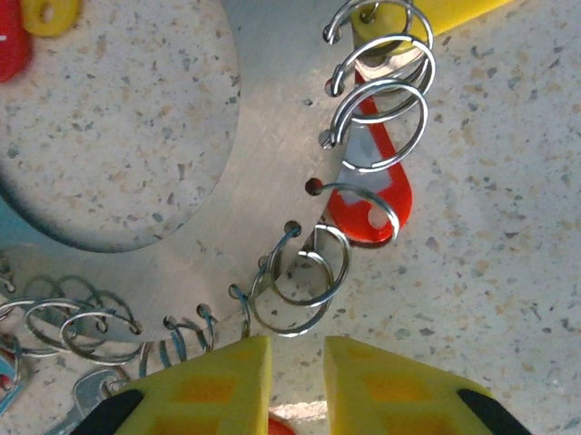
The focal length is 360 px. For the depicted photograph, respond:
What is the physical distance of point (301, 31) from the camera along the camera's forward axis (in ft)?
0.292

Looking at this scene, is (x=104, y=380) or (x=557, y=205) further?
(x=104, y=380)

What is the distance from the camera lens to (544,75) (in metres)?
0.086

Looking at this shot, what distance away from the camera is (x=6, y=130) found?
108 mm

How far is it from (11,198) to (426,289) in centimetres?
12.8

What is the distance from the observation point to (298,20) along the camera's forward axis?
0.291 ft

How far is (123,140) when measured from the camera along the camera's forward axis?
10.3 centimetres

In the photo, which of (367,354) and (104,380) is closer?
(367,354)

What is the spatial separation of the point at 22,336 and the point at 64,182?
53 millimetres

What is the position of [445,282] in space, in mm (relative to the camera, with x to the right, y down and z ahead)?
(41, 16, 95)

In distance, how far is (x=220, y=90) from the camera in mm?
98

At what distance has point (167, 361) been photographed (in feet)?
0.352

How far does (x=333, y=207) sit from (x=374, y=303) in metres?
0.029

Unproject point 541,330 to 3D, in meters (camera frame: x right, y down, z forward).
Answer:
(0.066, 0.029, 0.093)

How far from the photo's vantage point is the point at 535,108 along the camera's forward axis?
3.44 inches

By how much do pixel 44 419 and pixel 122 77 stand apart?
0.113m

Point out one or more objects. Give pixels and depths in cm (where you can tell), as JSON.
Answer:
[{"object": "red tag", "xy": [404, 180], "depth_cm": 9.2}, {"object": "flat silvery ring", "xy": [263, 154]}]
